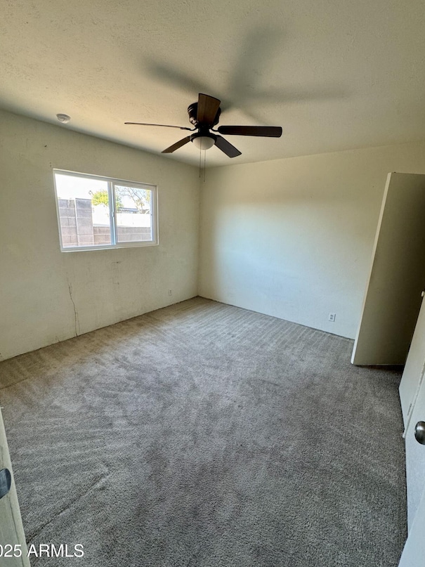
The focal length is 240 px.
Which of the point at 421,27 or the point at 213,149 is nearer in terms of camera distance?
the point at 421,27

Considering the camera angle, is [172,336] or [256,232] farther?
[256,232]

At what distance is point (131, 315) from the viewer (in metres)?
3.70

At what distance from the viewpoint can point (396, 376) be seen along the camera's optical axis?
254 cm

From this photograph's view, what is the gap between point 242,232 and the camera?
4039 millimetres

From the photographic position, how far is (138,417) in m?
1.87

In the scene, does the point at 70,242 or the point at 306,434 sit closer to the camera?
the point at 306,434

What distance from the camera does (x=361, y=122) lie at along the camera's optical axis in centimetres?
215

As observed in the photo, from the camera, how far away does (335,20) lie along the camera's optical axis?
1113 millimetres

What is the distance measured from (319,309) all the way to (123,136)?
3421 mm

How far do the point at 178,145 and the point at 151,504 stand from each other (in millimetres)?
2636

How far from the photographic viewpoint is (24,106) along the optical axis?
2040 mm

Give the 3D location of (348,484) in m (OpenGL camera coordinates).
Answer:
(0.81, -1.20, -1.47)

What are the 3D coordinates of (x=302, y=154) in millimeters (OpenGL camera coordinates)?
(1204, 1745, -3195)

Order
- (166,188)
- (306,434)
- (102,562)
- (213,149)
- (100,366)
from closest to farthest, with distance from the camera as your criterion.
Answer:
(102,562)
(306,434)
(100,366)
(213,149)
(166,188)

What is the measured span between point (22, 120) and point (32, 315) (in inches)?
78.6

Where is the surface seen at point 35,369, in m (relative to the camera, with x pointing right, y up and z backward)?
(-1.79, -0.86, -2.40)

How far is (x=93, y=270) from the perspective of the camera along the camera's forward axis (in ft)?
10.2

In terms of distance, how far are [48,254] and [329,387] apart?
327 cm

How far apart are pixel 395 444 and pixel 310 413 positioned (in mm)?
567

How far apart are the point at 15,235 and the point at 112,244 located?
43.2 inches

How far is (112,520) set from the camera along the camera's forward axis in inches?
48.7

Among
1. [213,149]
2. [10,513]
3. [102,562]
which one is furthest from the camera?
[213,149]
